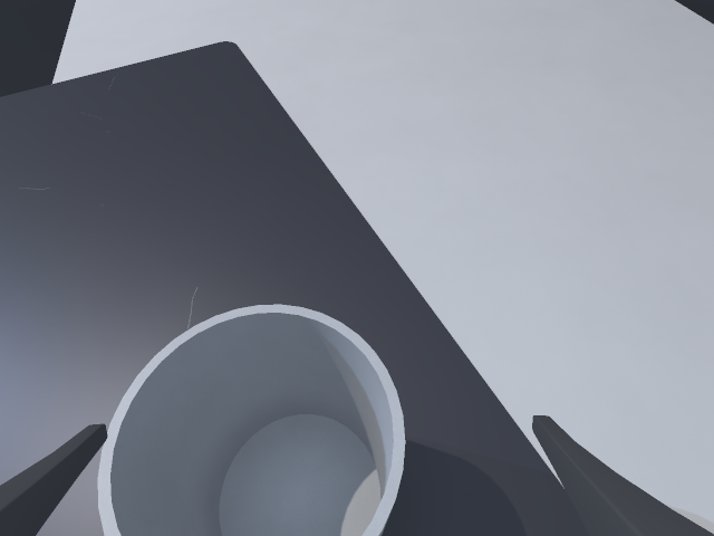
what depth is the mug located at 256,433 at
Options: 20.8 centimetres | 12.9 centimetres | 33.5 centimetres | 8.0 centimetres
20.8 centimetres
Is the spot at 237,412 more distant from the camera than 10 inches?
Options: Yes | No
No
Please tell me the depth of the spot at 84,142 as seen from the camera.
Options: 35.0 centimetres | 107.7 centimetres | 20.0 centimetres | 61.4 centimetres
35.0 centimetres
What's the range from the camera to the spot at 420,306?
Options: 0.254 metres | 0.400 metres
0.254 metres
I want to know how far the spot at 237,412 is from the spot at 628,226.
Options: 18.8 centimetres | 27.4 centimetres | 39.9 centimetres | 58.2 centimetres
27.4 centimetres
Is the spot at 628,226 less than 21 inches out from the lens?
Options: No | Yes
Yes
